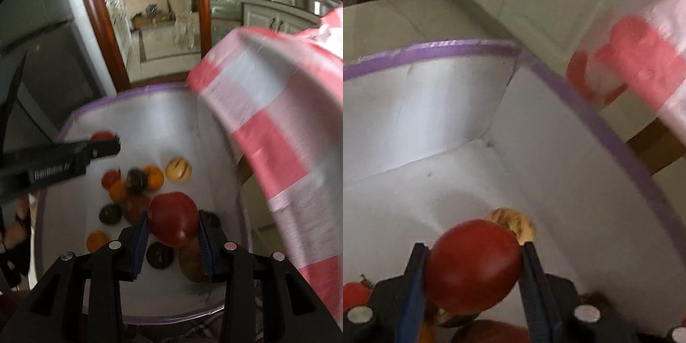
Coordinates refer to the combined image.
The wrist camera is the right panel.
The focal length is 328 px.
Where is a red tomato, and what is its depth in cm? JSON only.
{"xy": [473, 267], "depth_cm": 10.0}
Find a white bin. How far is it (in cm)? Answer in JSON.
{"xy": [349, 121], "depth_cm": 20.5}
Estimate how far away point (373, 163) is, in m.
0.253
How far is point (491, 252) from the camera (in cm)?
10.4
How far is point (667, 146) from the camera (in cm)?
23.6
